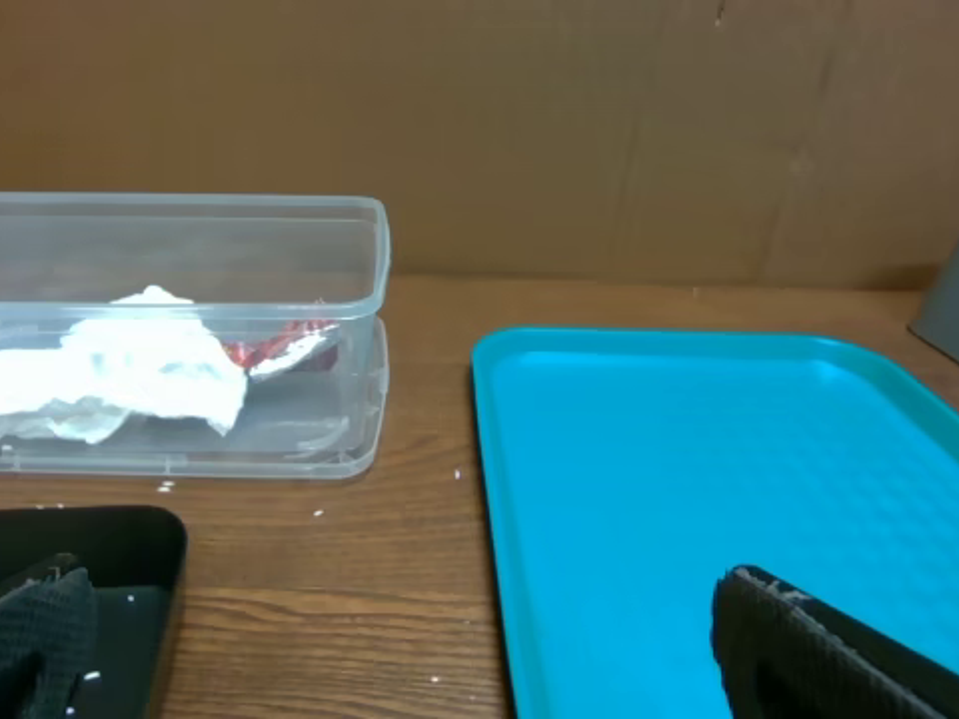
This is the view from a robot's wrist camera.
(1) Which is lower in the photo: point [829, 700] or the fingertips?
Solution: point [829, 700]
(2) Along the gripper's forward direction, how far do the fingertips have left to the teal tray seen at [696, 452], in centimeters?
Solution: 26 centimeters
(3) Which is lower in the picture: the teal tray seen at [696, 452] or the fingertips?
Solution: the fingertips
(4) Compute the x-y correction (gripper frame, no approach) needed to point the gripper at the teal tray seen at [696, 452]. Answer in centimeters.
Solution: 17 centimeters right, 15 centimeters down
